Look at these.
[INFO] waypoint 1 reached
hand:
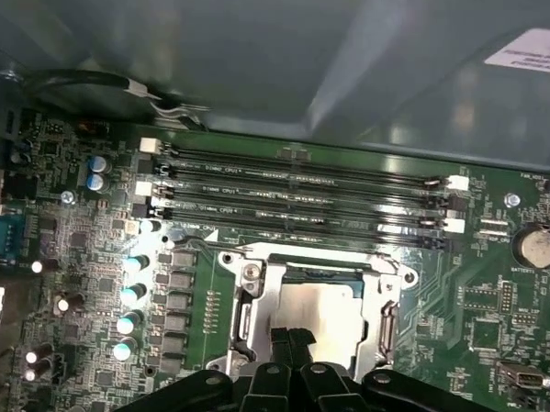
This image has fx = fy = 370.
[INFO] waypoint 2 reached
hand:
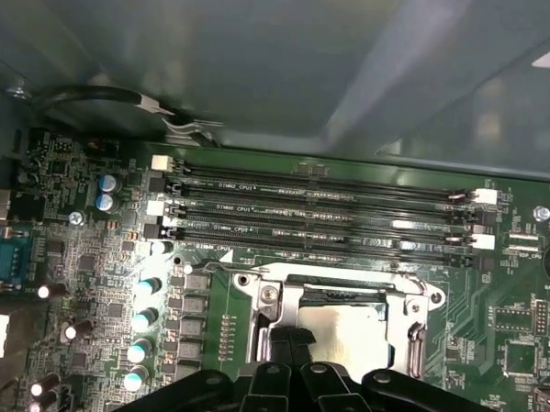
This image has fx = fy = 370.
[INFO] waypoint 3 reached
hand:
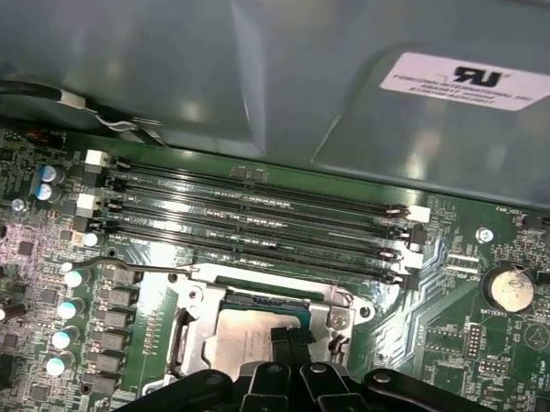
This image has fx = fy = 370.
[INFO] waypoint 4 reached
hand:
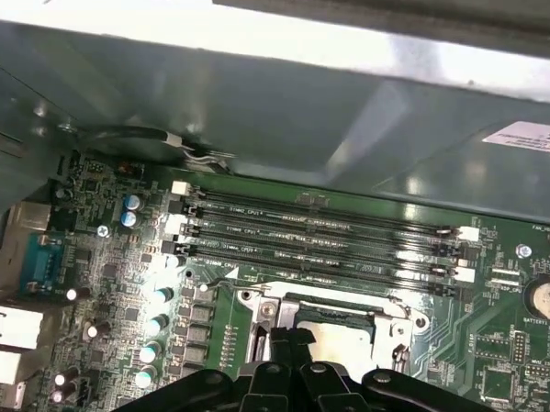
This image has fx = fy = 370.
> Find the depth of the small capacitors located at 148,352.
approximately 18.3 centimetres
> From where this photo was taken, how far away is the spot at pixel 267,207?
approximately 19.9 centimetres
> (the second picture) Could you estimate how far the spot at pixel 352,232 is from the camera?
approximately 17.8 centimetres
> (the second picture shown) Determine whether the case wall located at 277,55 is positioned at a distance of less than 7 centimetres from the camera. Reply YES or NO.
NO
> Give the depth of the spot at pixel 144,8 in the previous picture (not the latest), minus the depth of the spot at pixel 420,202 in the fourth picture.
-11.7 centimetres
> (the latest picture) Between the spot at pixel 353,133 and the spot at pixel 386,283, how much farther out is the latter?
approximately 7.7 centimetres
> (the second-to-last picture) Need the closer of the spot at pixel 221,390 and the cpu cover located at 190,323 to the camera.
the spot at pixel 221,390
